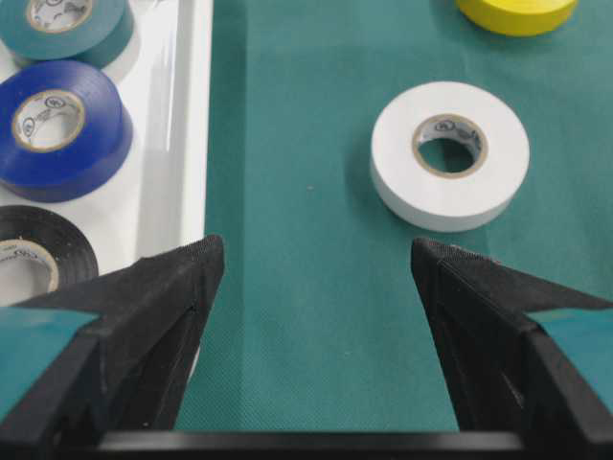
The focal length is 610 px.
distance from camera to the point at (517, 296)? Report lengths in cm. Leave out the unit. 11.0
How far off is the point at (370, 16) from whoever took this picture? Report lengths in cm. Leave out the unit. 35.5
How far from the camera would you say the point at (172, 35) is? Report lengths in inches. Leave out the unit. 13.8
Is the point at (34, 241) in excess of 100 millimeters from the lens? Yes
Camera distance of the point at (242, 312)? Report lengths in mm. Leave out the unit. 284
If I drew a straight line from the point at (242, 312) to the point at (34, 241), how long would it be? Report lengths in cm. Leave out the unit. 9.9
